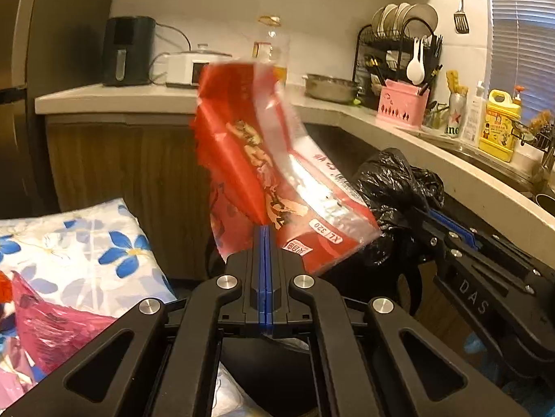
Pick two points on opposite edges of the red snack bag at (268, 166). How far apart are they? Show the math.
True size ~ 8.2 cm
Opposite edges: (210, 206), (311, 139)
Size in pixels = sqrt((311 - 210)**2 + (206 - 139)**2) = 121 px
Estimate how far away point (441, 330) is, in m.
0.296
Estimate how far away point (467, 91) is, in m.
0.711
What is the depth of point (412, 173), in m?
0.171
